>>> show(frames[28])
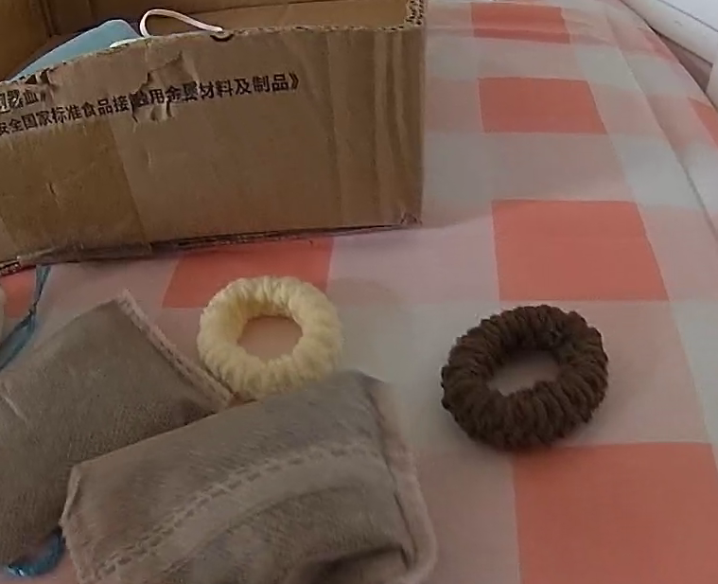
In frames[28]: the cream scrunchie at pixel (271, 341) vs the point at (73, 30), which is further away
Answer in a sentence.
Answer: Of the cream scrunchie at pixel (271, 341) and the point at (73, 30), the one with the larger depth is the point at (73, 30).
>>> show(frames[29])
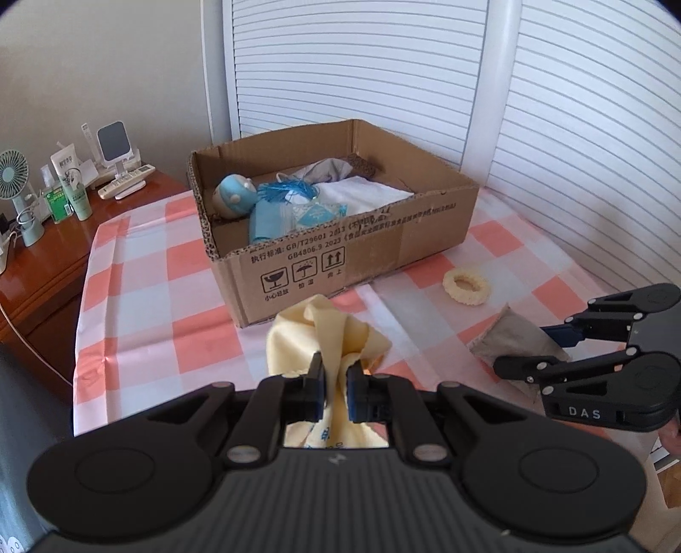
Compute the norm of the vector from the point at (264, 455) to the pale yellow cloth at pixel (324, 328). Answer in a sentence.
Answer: Going straight from the point at (264, 455) to the pale yellow cloth at pixel (324, 328) covers 89 millimeters.
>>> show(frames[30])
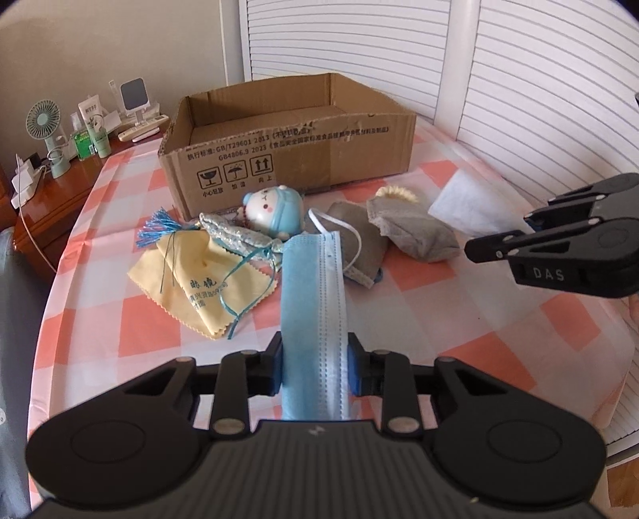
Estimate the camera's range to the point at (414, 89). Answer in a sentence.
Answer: The point at (414, 89) lies at roughly 490 millimeters from the camera.
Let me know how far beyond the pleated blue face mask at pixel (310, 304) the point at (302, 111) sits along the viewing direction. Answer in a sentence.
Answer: Depth-wise, the point at (302, 111) exceeds the pleated blue face mask at pixel (310, 304) by 290 millimeters.
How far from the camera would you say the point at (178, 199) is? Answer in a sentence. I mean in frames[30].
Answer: The picture puts the point at (178, 199) at a depth of 249 millimeters.
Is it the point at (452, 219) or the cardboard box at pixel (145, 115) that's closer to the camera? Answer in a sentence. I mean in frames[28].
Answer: Between the cardboard box at pixel (145, 115) and the point at (452, 219), the nearer to the camera turns out to be the cardboard box at pixel (145, 115).
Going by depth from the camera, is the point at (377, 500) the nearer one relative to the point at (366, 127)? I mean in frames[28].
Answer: yes
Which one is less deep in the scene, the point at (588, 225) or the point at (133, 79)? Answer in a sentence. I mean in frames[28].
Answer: Of the point at (588, 225) and the point at (133, 79), the lower depth value goes to the point at (133, 79).
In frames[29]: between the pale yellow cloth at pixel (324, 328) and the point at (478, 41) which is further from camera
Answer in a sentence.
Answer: Out of the pale yellow cloth at pixel (324, 328) and the point at (478, 41), the one further from the camera is the point at (478, 41).
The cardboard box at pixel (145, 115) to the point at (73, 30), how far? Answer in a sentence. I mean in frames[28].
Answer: Between the cardboard box at pixel (145, 115) and the point at (73, 30), the distance is 282 millimeters.
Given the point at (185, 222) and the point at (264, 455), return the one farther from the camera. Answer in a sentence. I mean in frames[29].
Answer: In terms of distance to the camera, between the point at (185, 222) and the point at (264, 455) the larger belongs to the point at (185, 222).
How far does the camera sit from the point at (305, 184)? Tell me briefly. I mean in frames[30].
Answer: The scene depth at the point at (305, 184) is 290 millimeters.
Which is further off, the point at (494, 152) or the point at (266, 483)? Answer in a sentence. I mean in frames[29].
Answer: Between the point at (494, 152) and the point at (266, 483), the object deeper in the scene is the point at (494, 152).
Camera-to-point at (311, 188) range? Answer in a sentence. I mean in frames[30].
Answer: Relative to the camera, the point at (311, 188) sits at a depth of 296 millimeters.
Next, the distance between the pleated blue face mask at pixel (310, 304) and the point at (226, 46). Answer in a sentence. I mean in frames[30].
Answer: The segment joining the pleated blue face mask at pixel (310, 304) and the point at (226, 46) has a length of 1040 millimeters.
